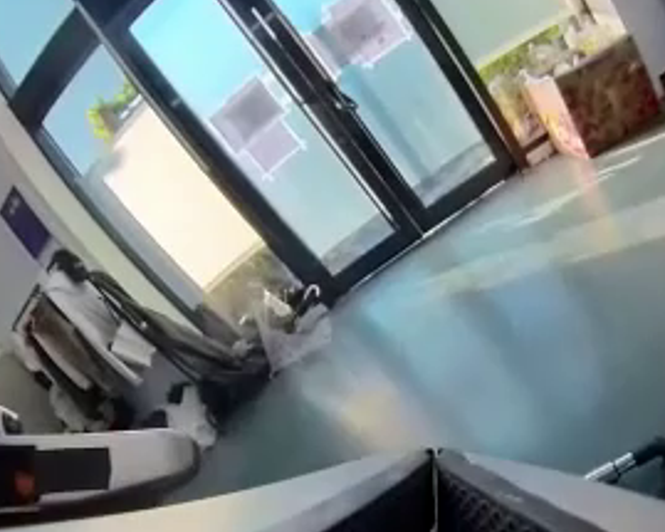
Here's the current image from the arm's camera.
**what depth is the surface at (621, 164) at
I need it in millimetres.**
About 1436 millimetres.

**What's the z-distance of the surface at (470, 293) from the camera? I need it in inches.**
It's roughly 61.2 inches from the lens.

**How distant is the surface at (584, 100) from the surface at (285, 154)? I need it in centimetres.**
179.9 centimetres or so.

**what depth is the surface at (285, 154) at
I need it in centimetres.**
That's 237.3 centimetres.

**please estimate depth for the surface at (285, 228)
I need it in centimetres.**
The surface at (285, 228) sits about 253.6 centimetres away.

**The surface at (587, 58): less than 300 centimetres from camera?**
yes

